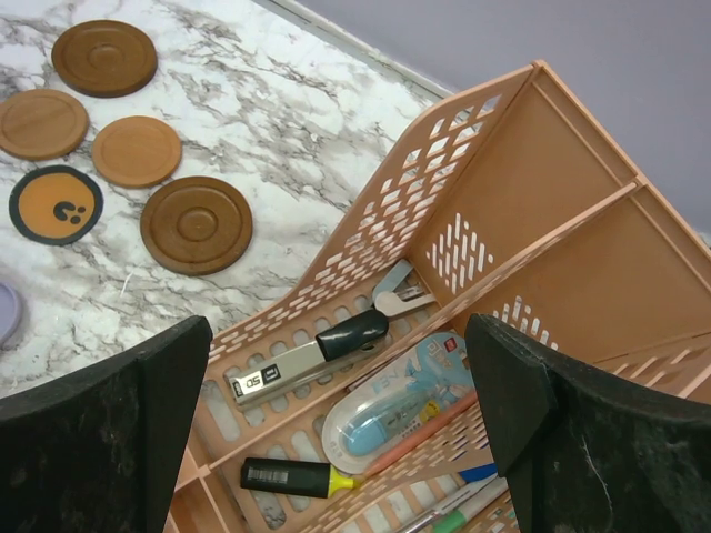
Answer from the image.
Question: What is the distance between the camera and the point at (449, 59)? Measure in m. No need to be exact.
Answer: roughly 0.57 meters

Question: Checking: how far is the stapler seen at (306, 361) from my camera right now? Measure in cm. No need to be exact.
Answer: roughly 37 centimeters

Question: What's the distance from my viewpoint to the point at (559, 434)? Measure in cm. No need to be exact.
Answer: roughly 9 centimeters

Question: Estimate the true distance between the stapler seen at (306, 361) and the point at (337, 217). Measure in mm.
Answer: roughly 179 millimeters

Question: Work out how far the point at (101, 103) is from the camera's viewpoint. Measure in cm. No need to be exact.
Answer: roughly 49 centimeters

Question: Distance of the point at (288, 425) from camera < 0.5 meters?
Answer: yes

